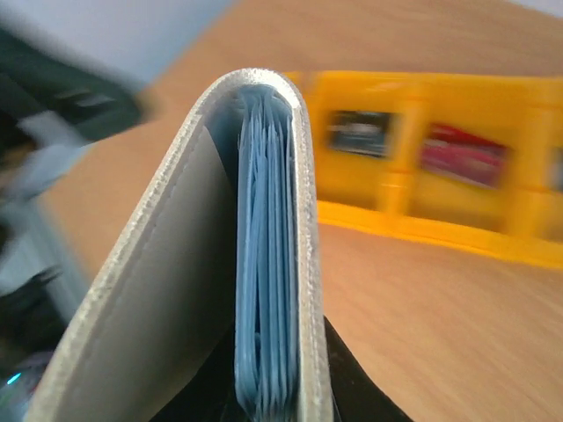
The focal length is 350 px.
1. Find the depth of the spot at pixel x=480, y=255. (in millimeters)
374
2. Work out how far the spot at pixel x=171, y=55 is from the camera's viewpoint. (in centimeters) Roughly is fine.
63
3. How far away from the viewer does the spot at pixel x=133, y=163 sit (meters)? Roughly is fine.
0.56
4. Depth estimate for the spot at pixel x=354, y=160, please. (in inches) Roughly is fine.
18
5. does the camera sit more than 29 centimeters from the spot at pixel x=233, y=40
yes
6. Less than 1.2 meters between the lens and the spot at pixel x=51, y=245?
yes
